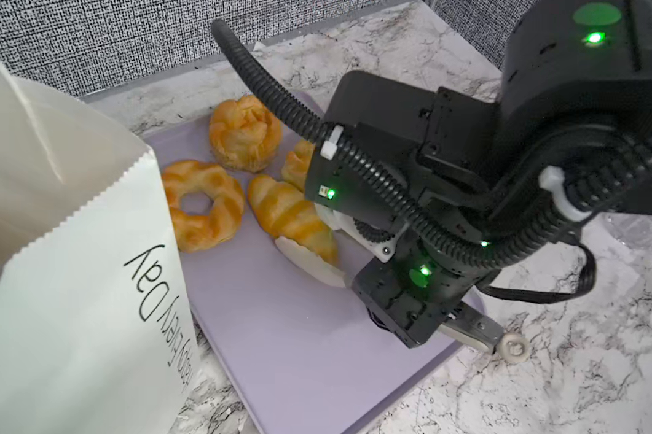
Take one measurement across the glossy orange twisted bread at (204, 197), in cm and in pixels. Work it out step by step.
Real size ~ 9.6 cm
Edge pixels: (196, 161), (216, 245)
Apparent size = sqrt((216 - 196)**2 + (245 - 161)**2) = 86 px
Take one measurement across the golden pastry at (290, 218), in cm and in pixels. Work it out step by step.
Real size ~ 12.2 cm
Edge pixels: (251, 182), (336, 261)
Apparent size = sqrt((336 - 251)**2 + (261 - 182)**2) = 116 px
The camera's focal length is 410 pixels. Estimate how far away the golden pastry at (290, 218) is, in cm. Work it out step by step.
Depth = focal length * real size / apparent size = 410 * 12.2 / 116 = 43.1 cm
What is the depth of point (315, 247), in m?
0.414
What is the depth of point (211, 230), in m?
0.419
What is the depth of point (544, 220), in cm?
16.2
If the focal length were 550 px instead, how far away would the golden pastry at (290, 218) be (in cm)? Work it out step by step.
Depth = focal length * real size / apparent size = 550 * 12.2 / 116 = 57.8 cm
